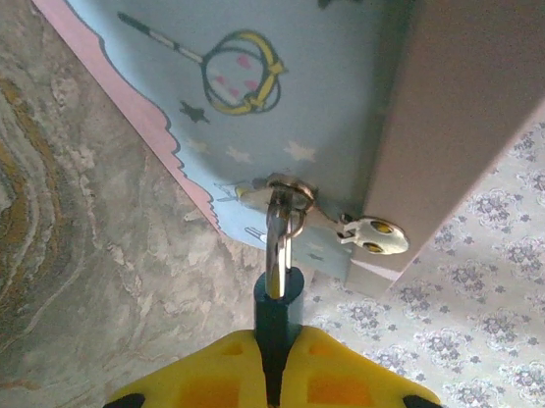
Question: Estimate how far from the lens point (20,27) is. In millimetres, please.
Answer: 62

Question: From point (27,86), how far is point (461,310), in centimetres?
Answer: 66.5

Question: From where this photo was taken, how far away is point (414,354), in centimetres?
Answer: 61.7

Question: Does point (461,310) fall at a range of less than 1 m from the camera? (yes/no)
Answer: yes

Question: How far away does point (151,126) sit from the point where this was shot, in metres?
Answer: 0.091

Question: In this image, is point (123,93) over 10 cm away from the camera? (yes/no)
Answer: no

